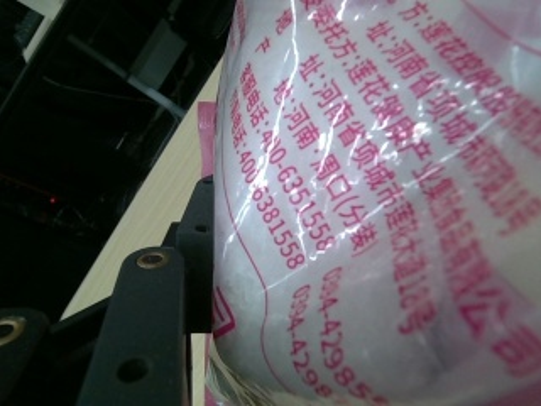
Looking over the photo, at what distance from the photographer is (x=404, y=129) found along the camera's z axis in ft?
0.205

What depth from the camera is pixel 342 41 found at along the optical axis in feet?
0.224

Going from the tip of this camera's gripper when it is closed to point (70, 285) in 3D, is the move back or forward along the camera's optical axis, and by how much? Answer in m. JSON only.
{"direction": "forward", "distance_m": 1.248}

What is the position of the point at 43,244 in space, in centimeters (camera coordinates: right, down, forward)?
(-85.3, 15.5, 135.1)

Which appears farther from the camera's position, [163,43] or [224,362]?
[163,43]

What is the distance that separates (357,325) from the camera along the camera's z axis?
6.1 cm

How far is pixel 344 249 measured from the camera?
0.064 meters

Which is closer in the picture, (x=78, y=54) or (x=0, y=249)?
(x=0, y=249)

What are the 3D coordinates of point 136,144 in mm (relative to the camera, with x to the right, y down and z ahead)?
(-757, -328, 2046)

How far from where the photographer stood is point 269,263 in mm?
71

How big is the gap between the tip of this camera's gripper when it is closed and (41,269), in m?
1.511

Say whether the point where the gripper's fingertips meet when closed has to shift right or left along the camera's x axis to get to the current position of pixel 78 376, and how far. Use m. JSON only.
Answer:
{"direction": "left", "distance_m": 0.038}

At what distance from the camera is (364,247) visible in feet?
0.204

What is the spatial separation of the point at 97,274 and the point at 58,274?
1.070 m

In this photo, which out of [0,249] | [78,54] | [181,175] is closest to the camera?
[181,175]

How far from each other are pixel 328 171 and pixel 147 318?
4.1cm

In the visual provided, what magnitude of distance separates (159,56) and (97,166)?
21.81 inches

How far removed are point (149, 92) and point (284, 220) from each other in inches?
64.99

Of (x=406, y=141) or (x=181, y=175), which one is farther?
(x=181, y=175)

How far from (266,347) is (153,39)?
5.499ft

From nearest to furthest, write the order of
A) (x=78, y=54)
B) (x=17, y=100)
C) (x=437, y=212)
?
1. (x=437, y=212)
2. (x=17, y=100)
3. (x=78, y=54)

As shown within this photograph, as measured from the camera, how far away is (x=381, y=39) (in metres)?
0.066

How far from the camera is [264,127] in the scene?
0.075 meters

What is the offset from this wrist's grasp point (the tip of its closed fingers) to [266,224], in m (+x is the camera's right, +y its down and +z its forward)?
(-0.003, 0.009, -0.036)

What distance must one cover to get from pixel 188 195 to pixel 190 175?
0.026 meters

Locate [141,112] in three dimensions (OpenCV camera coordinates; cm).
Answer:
(-68.7, -48.0, 193.1)

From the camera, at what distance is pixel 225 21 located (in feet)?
3.448
